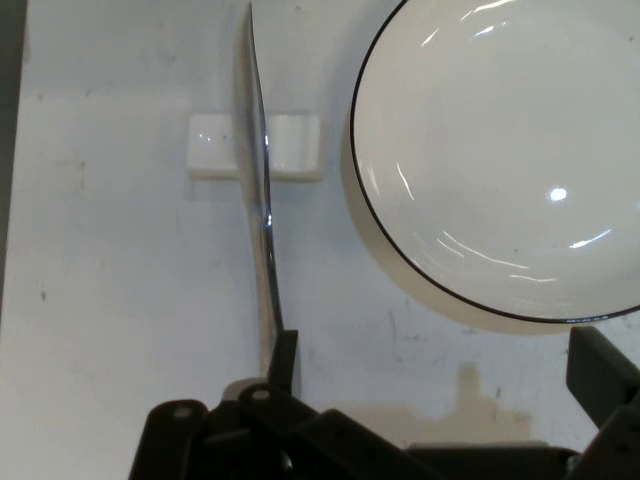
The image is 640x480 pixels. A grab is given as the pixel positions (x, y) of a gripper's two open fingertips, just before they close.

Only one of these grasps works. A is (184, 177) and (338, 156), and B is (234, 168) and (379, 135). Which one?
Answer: A

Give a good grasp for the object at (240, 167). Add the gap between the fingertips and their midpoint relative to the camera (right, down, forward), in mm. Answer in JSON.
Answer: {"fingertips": [[183, 159], [337, 159]], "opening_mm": 86, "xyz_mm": [-34, -43, 327]}

